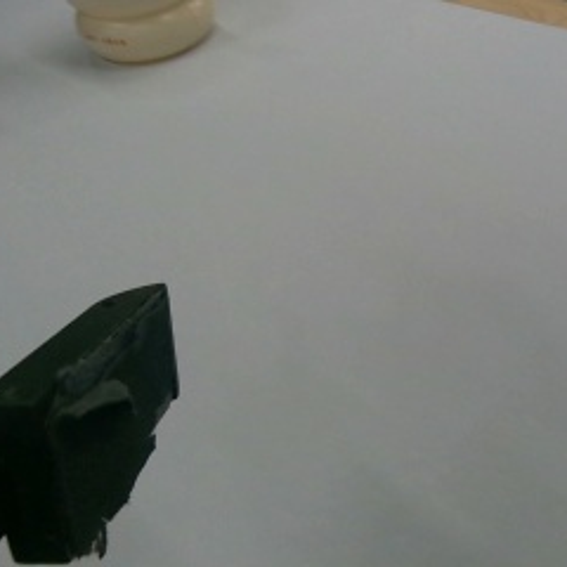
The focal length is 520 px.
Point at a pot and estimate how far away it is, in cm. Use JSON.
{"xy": [142, 27], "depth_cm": 35.8}
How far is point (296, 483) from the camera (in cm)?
16.7
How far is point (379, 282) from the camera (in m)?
0.222
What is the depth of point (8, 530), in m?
0.062
